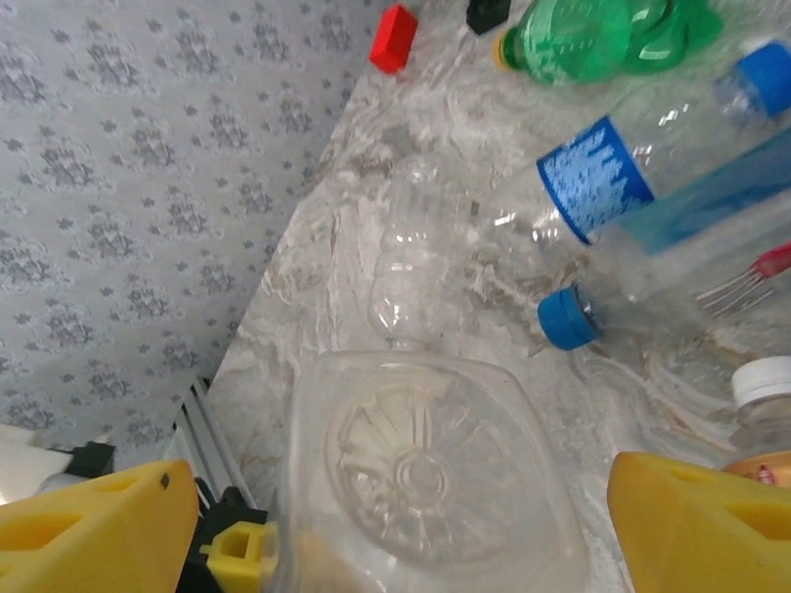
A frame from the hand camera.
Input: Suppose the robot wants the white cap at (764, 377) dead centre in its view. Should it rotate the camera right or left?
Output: right
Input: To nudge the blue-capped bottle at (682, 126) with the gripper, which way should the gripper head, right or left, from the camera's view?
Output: right
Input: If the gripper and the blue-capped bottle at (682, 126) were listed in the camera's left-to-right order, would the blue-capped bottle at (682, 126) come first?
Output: no
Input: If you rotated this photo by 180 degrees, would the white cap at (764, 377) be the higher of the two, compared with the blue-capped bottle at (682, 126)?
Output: yes
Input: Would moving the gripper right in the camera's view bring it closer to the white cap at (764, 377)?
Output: yes
